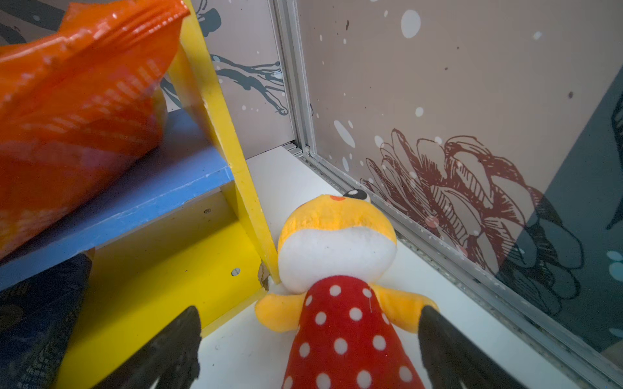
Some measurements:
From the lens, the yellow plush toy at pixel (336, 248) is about 171 millimeters away.
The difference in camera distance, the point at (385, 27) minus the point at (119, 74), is 156 millimeters.
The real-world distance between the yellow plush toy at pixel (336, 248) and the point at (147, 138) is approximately 168 millimeters.
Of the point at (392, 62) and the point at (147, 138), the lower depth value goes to the point at (147, 138).
